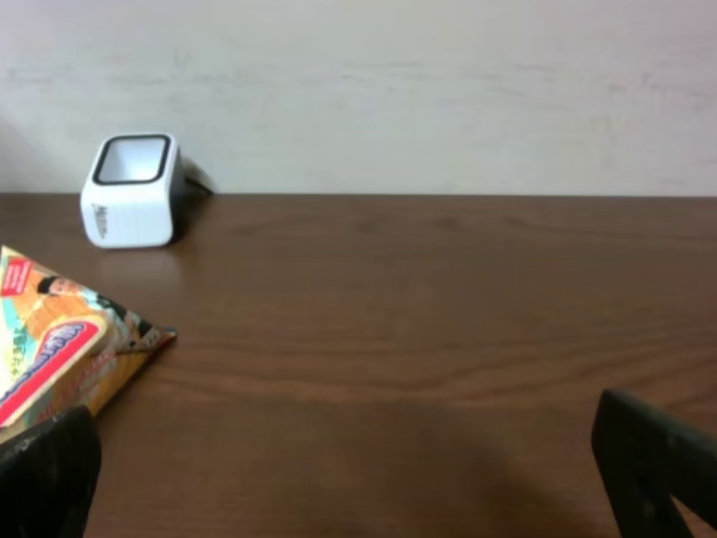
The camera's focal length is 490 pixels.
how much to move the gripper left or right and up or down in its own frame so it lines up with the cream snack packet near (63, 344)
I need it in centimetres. Shift 16.2 centimetres left and 8.8 centimetres down.
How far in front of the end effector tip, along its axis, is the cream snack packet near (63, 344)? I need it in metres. Looks like 0.166 metres.
